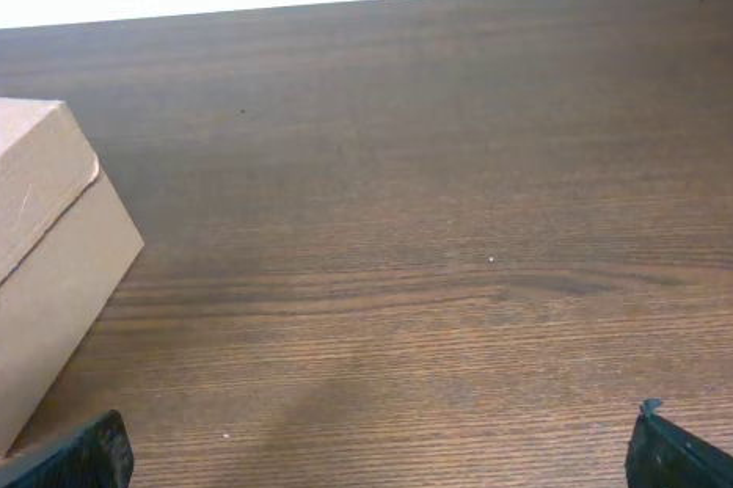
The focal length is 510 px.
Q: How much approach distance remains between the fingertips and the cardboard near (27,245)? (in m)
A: about 0.131 m
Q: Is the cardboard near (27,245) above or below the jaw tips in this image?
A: above
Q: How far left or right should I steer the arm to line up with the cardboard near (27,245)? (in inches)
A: left 6.2 in
